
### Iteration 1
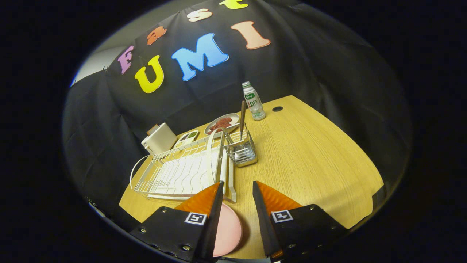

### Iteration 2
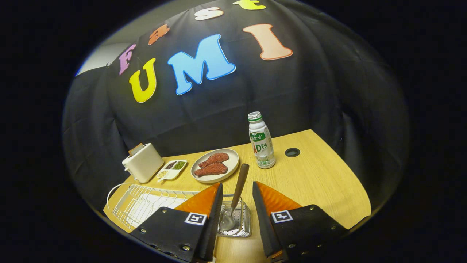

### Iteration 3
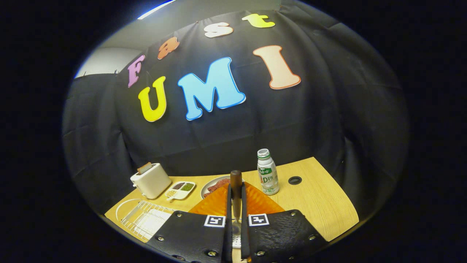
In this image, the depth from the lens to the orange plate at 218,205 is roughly 4 inches.
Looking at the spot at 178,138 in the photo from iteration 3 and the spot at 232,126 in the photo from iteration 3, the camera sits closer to the spot at 232,126 in the photo from iteration 3.
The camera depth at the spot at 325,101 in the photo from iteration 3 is 18 inches.
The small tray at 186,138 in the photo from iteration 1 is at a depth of 28 inches.
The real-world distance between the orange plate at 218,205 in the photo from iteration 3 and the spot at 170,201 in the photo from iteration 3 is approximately 22 inches.
